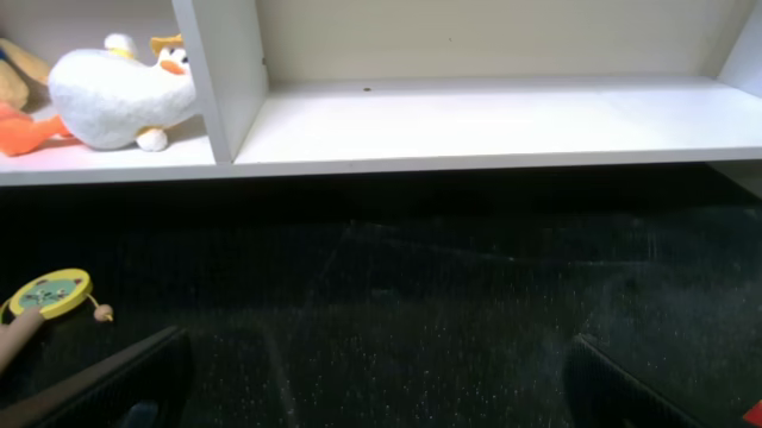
Query: Pushing the white plush duck rightward: does that bring it nearer the image centre?
Result: yes
Query: Would a person facing the camera need to reach to their left to get the white plush duck?
Result: no
Query: If the wooden rattle were pushed to the right in the image, would it end up nearer the photo's centre?
Result: yes
